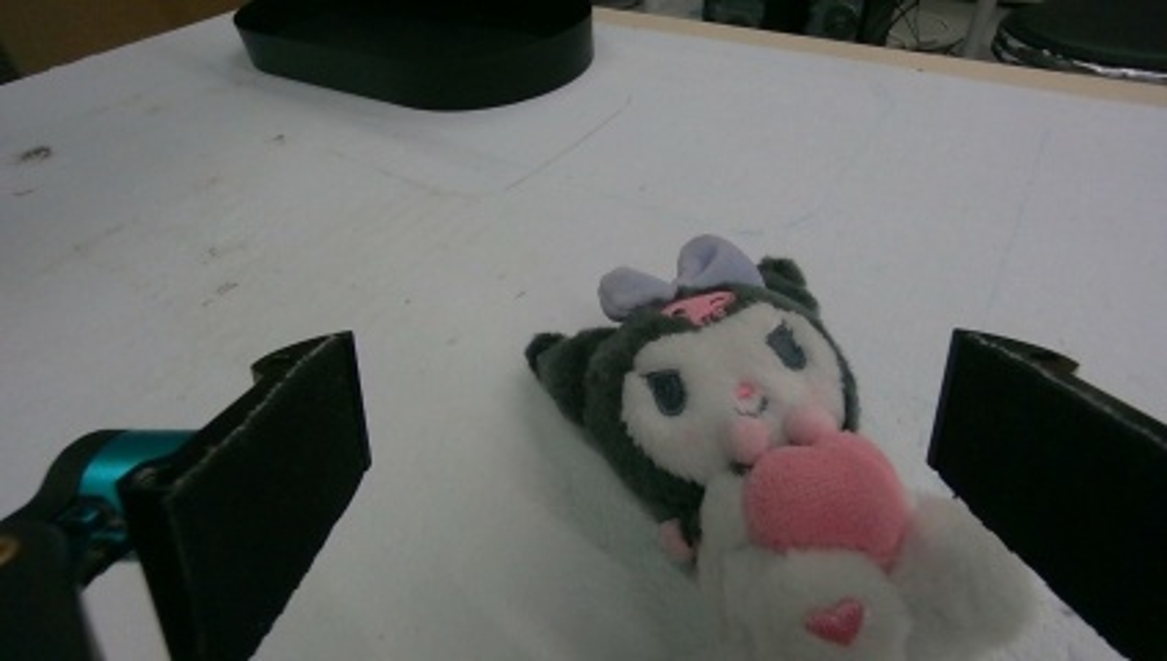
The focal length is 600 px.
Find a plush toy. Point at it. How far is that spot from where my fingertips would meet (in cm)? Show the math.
Where the fingertips would meet: pixel (630, 364), depth ≈ 11.2 cm
Plush toy: pixel (851, 571), depth ≈ 9.5 cm
Forward = object depth - fingertip depth = 9.5 - 11.2 = -1.7 cm
Right of the fingertips ≈ 3.4 cm
Down from the fingertips ≈ 3.2 cm
Straight-line distance = √(forward² + right² + down²) = √((-1.7)² + 3.4² + 3.2²) = 5.0 cm
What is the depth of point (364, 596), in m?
0.151
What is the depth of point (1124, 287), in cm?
20.8
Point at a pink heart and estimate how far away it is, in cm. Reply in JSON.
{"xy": [838, 621], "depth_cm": 9.1}
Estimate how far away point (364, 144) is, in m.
0.338
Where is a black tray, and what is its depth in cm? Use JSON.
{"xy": [461, 64], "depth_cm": 34.2}
